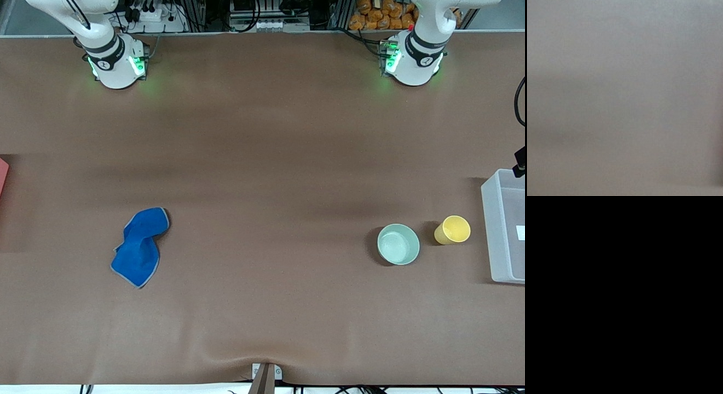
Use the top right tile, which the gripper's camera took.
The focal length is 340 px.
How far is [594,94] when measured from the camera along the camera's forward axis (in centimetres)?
62.7

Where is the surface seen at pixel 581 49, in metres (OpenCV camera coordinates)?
(-0.079, -0.087, 0.609)

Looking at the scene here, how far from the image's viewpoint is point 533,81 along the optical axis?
0.616 m

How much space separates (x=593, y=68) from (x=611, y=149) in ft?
0.518

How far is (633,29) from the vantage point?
608 mm

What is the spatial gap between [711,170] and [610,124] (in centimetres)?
21.5

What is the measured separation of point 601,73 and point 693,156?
235 millimetres

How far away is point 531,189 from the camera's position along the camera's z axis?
2.157 feet

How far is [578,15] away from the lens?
23.55 inches

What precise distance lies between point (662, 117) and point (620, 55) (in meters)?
0.139

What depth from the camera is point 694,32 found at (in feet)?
2.016

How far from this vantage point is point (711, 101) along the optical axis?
0.641m

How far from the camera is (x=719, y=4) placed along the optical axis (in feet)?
1.993

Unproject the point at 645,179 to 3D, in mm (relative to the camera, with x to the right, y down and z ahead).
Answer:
(39, 159, 666)

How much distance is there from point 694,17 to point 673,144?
233 mm

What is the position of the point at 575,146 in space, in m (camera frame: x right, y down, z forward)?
(-0.096, 0.092, 0.644)

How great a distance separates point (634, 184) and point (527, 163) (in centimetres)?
21.3

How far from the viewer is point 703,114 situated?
645 millimetres
